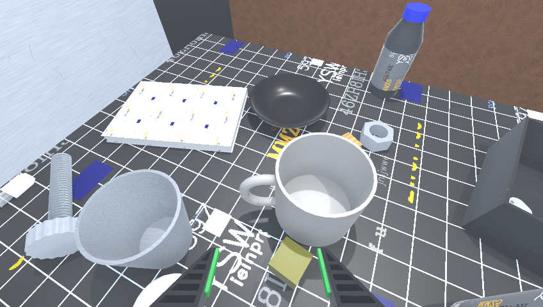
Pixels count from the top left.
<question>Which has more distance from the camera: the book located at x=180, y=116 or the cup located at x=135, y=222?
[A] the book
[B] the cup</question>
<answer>[A] the book</answer>
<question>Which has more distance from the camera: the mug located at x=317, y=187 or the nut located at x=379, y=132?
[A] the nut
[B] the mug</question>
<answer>[A] the nut</answer>
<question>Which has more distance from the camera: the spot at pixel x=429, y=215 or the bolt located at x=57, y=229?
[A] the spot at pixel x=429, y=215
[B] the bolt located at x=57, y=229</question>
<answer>[A] the spot at pixel x=429, y=215</answer>
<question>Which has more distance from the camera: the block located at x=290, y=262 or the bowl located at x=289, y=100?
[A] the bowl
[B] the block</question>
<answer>[A] the bowl</answer>
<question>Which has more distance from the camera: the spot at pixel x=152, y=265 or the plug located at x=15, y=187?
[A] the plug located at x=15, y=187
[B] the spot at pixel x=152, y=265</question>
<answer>[A] the plug located at x=15, y=187</answer>
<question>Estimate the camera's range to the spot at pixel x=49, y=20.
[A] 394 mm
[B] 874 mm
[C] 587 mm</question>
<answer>[A] 394 mm</answer>
